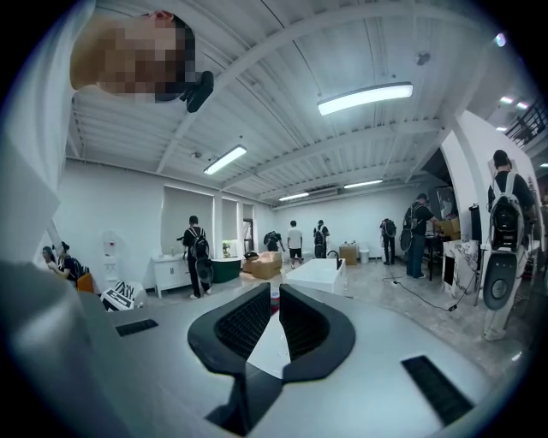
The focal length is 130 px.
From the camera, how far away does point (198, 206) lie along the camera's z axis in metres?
3.38

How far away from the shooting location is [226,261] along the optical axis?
315.5 cm

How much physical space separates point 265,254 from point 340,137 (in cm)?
354.5

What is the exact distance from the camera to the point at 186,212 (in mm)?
3077

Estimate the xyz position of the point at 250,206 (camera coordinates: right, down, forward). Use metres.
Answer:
(-1.017, -0.513, 4.971)

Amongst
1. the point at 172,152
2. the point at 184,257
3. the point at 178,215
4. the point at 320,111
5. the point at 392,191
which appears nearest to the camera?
the point at 320,111

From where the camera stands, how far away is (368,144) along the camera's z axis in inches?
84.21

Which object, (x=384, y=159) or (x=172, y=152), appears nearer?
(x=172, y=152)

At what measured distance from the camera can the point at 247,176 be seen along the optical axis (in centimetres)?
318.9

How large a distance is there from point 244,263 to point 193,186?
9.114ft

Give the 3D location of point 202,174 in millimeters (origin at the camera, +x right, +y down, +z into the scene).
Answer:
(-1989, -1207, 3100)

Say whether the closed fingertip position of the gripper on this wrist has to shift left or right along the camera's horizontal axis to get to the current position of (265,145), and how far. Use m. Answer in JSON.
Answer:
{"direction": "left", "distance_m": 0.213}

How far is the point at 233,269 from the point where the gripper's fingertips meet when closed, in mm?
3677

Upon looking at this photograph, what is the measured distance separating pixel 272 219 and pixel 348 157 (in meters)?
3.69

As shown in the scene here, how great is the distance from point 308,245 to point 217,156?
4.30m

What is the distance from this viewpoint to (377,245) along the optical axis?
12.393 feet

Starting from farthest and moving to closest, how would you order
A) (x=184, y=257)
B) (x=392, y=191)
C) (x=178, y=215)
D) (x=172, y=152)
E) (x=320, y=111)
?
(x=392, y=191)
(x=178, y=215)
(x=184, y=257)
(x=172, y=152)
(x=320, y=111)

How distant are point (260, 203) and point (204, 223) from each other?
2.40 m

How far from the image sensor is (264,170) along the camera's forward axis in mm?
2915

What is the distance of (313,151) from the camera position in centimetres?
227.6

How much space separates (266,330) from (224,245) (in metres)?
4.05

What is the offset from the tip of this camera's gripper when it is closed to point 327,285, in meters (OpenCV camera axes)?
(0.609, 0.722, 1.267)

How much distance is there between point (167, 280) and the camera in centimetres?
205.2

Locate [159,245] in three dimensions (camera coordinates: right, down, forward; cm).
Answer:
(-271.4, 59.1, 237.5)

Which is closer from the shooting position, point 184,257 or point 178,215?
point 184,257

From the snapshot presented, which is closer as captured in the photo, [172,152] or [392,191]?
[172,152]

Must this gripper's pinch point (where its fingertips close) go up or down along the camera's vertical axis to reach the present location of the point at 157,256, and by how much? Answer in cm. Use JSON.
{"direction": "down", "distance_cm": 78.5}
